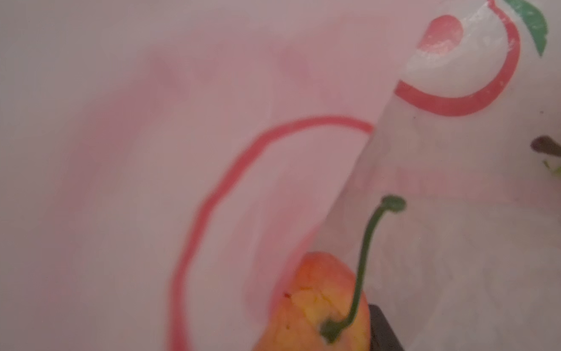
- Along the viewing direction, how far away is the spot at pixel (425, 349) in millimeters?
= 107
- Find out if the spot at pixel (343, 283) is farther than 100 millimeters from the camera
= no
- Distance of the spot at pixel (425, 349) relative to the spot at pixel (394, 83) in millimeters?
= 97
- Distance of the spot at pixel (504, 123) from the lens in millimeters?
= 104
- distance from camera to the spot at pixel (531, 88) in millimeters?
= 102
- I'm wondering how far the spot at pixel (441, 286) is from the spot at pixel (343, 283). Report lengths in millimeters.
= 52
